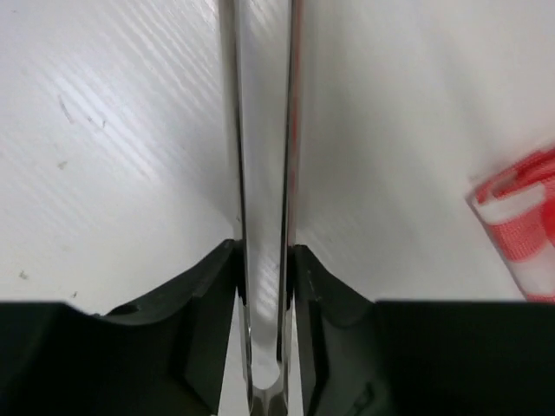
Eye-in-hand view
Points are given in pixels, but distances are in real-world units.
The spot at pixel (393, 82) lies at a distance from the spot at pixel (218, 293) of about 10.2 cm.
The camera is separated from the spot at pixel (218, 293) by 10.0 cm.
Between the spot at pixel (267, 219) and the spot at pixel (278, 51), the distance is 7.1 cm.
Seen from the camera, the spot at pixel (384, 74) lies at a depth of 13.0 cm.
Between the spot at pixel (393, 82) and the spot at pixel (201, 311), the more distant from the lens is the spot at pixel (393, 82).
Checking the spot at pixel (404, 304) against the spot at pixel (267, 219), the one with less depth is the spot at pixel (404, 304).
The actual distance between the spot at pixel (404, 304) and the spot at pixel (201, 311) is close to 5.8 cm.
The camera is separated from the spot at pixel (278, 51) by 12.7 cm.
